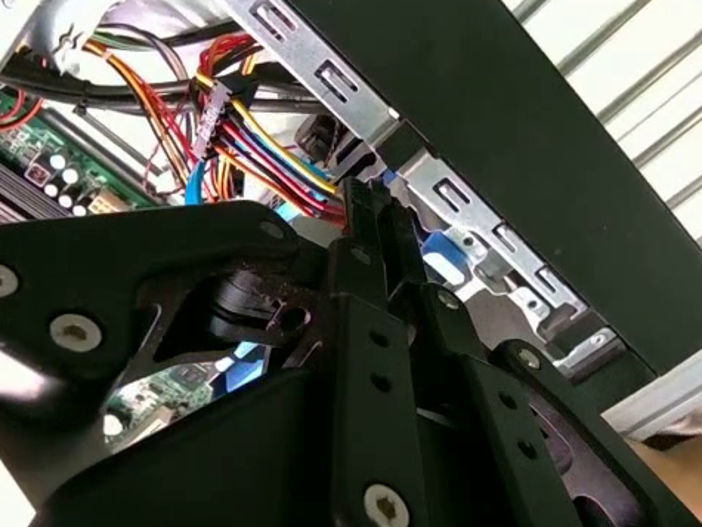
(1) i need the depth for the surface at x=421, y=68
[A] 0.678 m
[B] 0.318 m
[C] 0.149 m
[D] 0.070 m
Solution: [C]
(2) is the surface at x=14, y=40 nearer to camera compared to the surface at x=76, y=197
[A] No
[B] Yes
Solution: [B]
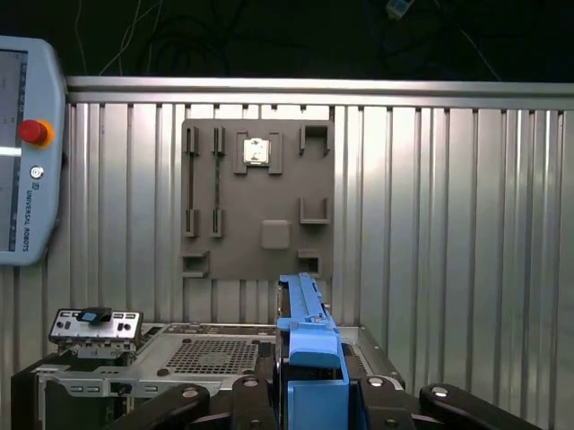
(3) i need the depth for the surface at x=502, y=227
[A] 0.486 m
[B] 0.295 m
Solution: [A]
